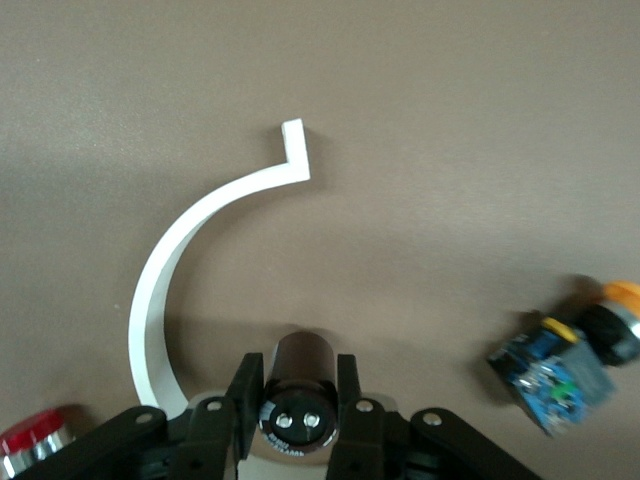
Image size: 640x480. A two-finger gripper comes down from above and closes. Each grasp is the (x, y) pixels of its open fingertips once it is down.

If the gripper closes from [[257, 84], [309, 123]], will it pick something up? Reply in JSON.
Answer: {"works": false, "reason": "finger_hits_object"}

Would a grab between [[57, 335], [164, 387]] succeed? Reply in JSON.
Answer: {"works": false, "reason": "finger_hits_object"}

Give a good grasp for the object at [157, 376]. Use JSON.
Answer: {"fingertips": [[149, 225], [215, 259]]}

